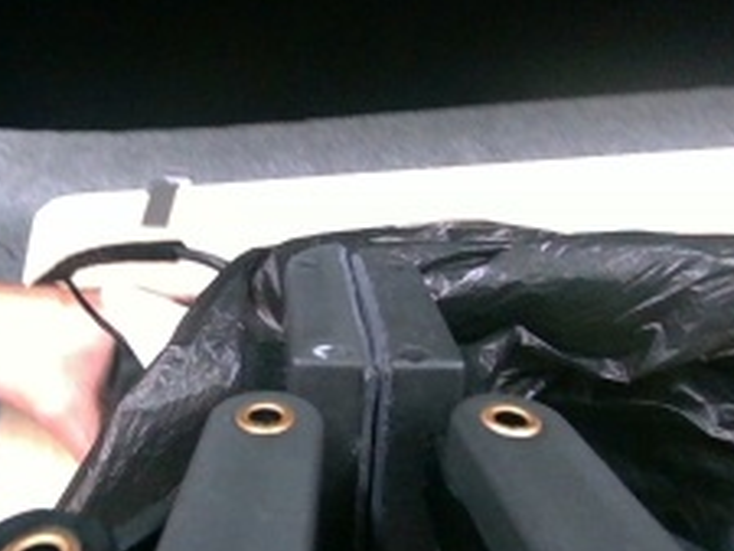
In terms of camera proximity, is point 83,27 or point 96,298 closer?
point 96,298

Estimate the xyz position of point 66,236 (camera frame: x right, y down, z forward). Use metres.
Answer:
(-0.206, -0.027, 0.463)

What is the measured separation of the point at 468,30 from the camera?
1.212 metres

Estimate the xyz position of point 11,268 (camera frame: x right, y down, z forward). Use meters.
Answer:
(-0.676, -0.012, 1.272)

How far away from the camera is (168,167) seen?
55.74 inches

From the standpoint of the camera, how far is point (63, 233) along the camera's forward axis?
1.527 feet

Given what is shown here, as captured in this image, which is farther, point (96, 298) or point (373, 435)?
point (96, 298)

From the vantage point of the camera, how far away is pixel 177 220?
0.474m

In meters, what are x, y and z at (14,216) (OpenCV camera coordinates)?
(-0.713, -0.119, 1.351)

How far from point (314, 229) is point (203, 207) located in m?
0.080

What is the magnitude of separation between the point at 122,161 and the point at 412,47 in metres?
0.661

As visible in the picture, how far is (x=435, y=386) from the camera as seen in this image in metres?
0.080

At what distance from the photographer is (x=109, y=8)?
3.573 ft

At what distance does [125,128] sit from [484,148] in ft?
2.287

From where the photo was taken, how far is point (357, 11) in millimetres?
1150

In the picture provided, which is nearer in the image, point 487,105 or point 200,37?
point 200,37

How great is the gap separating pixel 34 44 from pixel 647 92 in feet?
3.635

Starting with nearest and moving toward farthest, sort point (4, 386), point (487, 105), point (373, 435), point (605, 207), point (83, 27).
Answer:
point (373, 435) → point (4, 386) → point (605, 207) → point (83, 27) → point (487, 105)

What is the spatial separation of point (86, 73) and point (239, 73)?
10.67 inches

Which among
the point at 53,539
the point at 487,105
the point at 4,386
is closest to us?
the point at 53,539

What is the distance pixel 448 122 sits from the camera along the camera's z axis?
1473 millimetres

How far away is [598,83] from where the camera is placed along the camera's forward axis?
1.348m

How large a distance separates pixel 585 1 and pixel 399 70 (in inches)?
12.43
